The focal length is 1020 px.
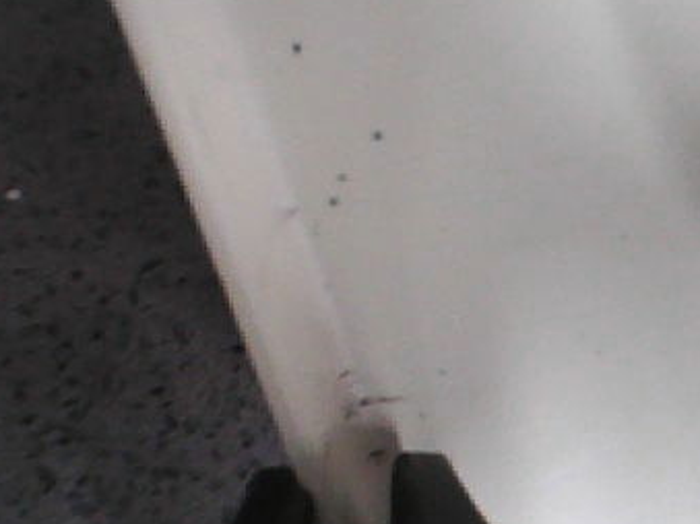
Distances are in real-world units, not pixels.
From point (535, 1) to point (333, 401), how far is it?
2.28 inches

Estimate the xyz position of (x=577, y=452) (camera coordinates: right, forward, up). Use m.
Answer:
(0.030, 0.136, -0.025)

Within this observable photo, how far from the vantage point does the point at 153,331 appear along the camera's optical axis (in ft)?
0.521

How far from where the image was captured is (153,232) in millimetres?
158

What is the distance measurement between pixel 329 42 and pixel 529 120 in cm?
2.7

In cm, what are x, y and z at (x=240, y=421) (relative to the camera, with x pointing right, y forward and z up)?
(-1.7, 15.9, -2.5)

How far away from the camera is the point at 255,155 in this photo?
13.2cm

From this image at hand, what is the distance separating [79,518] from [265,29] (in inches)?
3.28

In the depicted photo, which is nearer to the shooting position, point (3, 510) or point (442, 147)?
point (442, 147)

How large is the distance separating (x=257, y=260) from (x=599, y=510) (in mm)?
57

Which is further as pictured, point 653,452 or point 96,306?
point 96,306

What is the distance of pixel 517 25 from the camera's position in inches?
5.06

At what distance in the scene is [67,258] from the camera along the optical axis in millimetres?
158

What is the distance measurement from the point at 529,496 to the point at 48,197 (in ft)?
0.278

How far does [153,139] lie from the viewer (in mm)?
157

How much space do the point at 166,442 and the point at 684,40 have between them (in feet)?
0.314

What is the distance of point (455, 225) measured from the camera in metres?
0.131

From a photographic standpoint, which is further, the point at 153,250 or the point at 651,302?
the point at 153,250

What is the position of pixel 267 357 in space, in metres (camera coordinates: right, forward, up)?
(-0.011, 0.139, -0.013)

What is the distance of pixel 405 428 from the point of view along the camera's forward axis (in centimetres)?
13.5

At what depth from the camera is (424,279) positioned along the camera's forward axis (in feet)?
0.433
